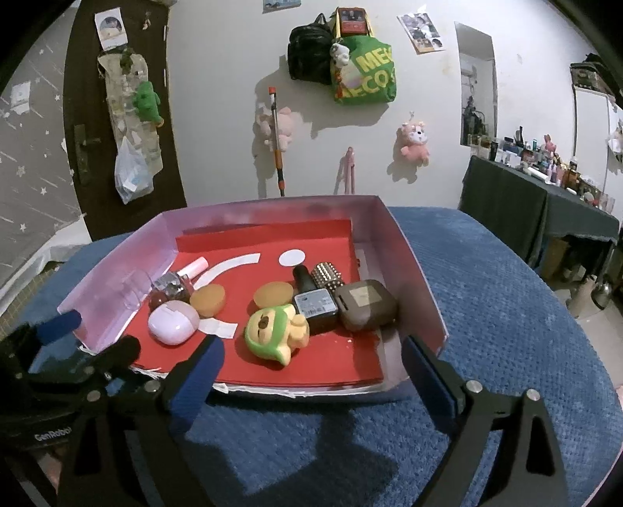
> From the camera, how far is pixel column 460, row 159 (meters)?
1.148 meters
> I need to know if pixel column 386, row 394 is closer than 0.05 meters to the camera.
No
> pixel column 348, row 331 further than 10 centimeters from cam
Yes
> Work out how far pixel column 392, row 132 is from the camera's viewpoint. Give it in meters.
1.111 meters
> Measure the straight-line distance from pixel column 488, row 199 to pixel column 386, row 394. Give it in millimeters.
1365 millimeters
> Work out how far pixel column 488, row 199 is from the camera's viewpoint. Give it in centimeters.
100.8 centimeters
